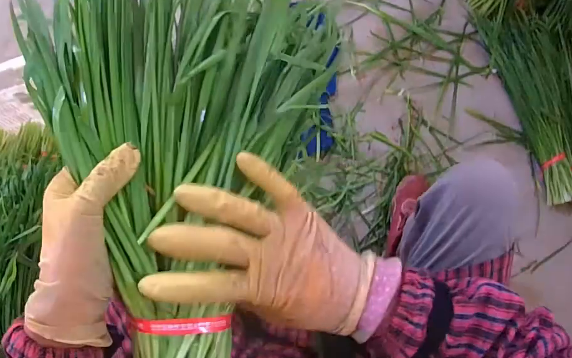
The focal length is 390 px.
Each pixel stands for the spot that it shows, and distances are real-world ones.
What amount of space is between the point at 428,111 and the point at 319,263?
67.0 centimetres

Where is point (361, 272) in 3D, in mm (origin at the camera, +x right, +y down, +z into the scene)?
(61, 69, 285)

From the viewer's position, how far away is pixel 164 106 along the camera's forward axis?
260 millimetres

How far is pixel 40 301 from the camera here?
20.6 centimetres

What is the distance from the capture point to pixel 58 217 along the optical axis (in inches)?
8.55

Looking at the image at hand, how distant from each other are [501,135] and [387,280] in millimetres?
740

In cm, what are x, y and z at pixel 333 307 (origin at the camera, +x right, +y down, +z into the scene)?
(3.9, 9.3, 27.3)

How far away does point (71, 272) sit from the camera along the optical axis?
0.21 meters

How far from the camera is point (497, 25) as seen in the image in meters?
0.83

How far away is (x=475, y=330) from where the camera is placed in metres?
0.27

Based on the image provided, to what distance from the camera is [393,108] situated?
833 mm

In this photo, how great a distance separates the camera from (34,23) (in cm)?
25.5

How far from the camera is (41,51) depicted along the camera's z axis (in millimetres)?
253

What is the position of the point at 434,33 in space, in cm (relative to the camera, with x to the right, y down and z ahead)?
(39.2, -33.4, 85.6)
